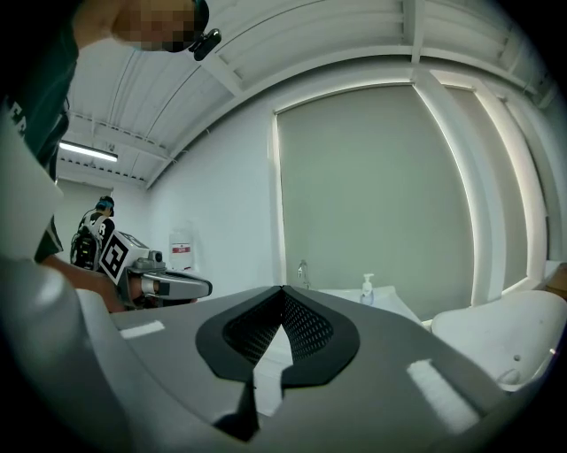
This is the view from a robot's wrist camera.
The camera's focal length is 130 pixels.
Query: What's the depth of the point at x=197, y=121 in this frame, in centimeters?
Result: about 143.8 cm
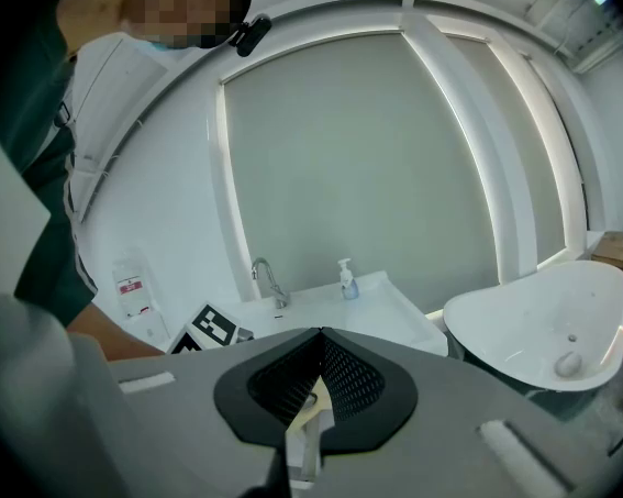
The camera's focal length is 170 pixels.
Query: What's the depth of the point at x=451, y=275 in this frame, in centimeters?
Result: about 77.4 cm
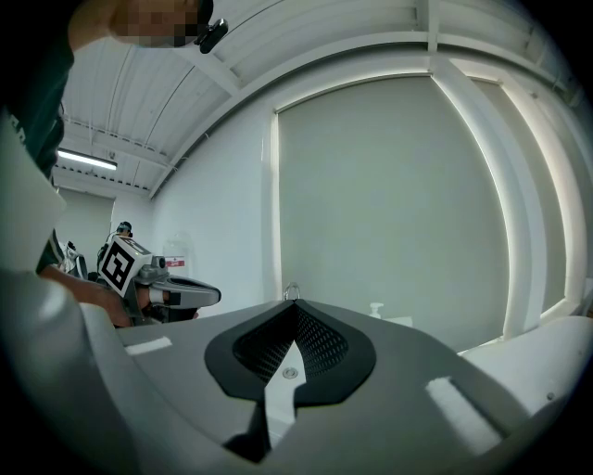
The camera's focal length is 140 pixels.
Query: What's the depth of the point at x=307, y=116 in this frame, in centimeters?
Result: about 98.0 cm
